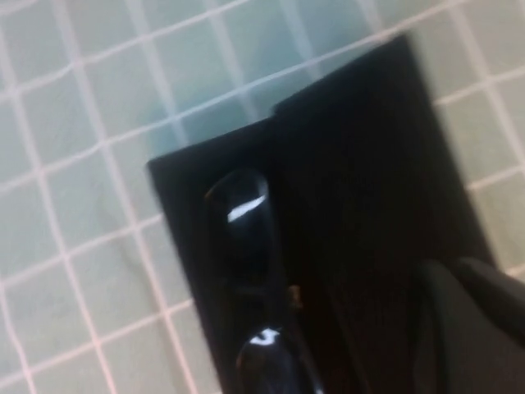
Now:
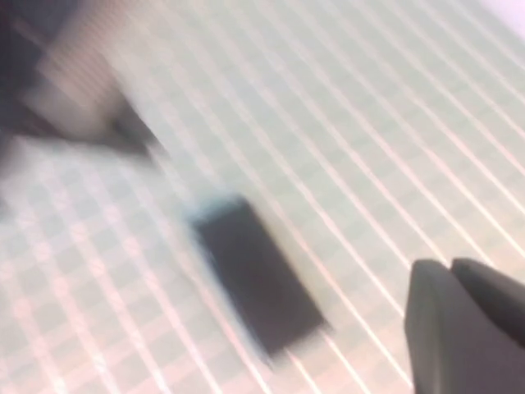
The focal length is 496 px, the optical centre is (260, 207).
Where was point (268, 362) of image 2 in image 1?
out of view
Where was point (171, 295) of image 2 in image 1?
[111, 280]
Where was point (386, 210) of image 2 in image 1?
out of view
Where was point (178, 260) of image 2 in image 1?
[139, 215]
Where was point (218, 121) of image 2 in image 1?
out of view
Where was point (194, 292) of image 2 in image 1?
[154, 285]
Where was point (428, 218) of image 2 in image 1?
out of view
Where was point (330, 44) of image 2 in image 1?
out of view
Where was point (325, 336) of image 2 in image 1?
out of view
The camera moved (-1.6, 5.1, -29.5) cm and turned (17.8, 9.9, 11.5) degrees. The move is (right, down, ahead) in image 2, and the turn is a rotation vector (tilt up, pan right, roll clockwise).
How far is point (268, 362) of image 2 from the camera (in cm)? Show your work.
Same point in image 1: out of view, so can't triangulate
Depth ~ 50.6 cm
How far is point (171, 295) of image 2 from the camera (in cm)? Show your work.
Same point in image 1: (111, 280)
Lens distortion: small
Without the rotation = (111, 280) rotated by (-17.8, -9.9, -11.5) degrees = (26, 508)
Shift in y = 508 - 295 = 213 px
Pixels from centre = 508 - 207 = 301 px
Depth = (focal length * move down - pixels from centre * move ahead) / shift = (496 * 5.1 - 301 * (-29.5)) / 213 = (2529.6 - (-8879.5)) / 213 = 11409.1 / 213 = 53.6 cm
